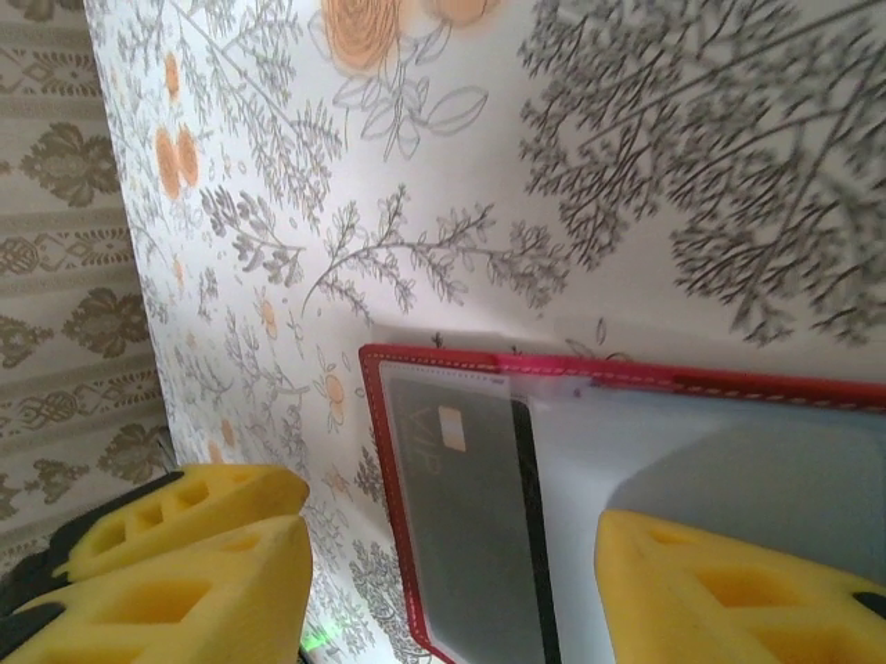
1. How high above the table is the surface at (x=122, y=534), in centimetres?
7.7
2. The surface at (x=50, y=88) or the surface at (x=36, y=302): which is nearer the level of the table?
surface at (x=50, y=88)
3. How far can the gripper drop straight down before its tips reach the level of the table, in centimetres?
3.8
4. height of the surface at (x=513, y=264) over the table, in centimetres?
0.0
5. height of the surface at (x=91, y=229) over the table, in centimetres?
1.6
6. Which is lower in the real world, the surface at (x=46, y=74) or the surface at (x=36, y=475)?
surface at (x=46, y=74)
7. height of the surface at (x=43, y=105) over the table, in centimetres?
3.0
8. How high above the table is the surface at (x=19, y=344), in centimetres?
8.8
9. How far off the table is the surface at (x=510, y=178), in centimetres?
0.0
